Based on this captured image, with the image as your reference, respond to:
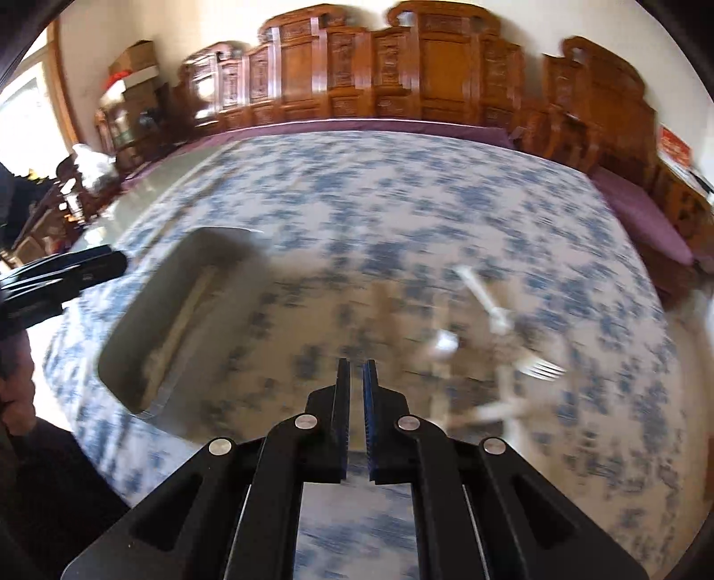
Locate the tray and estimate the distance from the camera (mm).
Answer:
(134, 353), 222 mm

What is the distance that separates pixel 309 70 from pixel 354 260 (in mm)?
1321

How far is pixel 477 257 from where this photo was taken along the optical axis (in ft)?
0.940

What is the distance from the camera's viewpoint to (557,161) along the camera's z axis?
1.738ft

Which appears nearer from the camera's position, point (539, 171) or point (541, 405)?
point (541, 405)

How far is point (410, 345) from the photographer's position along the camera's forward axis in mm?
227

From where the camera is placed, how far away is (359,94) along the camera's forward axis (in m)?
1.020

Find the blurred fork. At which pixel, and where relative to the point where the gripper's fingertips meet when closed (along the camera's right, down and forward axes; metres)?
(540,368), offset (0.160, 0.022, 0.065)

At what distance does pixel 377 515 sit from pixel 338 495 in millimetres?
31

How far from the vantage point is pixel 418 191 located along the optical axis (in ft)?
1.248

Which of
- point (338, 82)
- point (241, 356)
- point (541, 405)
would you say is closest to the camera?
point (541, 405)

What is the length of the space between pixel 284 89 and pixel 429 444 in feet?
5.184

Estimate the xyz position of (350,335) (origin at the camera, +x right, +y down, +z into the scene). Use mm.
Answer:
(-5, 30, 239)

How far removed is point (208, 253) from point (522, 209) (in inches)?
17.51

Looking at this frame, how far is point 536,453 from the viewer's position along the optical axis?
0.145 m

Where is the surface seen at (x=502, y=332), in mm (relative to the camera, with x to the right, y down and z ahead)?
(133, 28, 222)

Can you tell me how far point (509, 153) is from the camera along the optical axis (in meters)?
0.493

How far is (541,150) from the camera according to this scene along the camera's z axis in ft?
1.955

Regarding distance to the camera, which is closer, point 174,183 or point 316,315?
point 316,315
